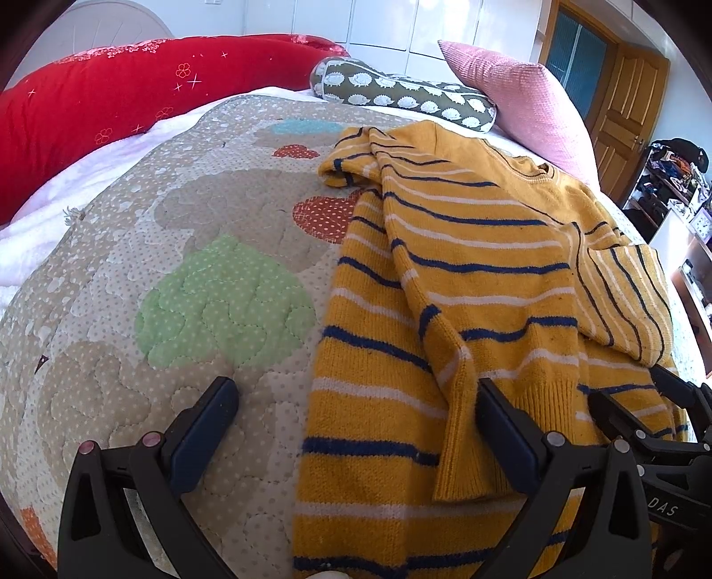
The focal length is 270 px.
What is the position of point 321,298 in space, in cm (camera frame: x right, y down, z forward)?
(-1.6, -0.1, 13.3)

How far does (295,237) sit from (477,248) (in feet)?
0.354

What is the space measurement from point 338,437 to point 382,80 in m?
0.574

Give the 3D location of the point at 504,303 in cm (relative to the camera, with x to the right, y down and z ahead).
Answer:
(7.6, 0.2, 12.3)

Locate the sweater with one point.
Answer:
(445,276)

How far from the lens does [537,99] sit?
0.993 feet

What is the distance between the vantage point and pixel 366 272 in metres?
0.128

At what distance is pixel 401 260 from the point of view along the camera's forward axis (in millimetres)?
116

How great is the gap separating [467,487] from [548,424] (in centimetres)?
4.3

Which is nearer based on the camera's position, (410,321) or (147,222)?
(410,321)

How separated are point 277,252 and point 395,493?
0.433ft

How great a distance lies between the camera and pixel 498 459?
71 mm

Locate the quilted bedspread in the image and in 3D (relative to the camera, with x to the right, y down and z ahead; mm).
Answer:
(178, 276), at (-96, -12, 128)

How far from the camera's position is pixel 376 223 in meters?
0.156

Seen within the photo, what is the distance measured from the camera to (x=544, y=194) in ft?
0.853

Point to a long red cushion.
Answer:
(111, 103)

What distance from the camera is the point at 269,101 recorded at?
13.97 inches

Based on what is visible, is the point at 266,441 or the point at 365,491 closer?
the point at 365,491

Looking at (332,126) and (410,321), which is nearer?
(410,321)

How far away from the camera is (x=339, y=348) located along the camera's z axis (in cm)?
9.7
